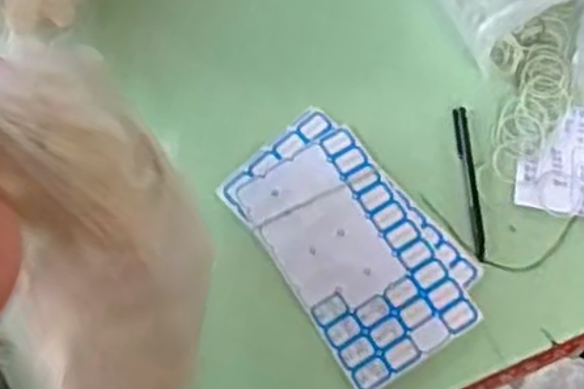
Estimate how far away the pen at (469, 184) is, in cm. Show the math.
Edges: (457, 107), (482, 263)
Real size parallel to the image plane ≈ 13.8 cm
Apparent size = √((482 - 457)² + (263 - 107)²) = 158 px
Focal length ≈ 850 px
Distance = focal length × real size / apparent size = 850 × 13.8 / 158 = 74.2 cm
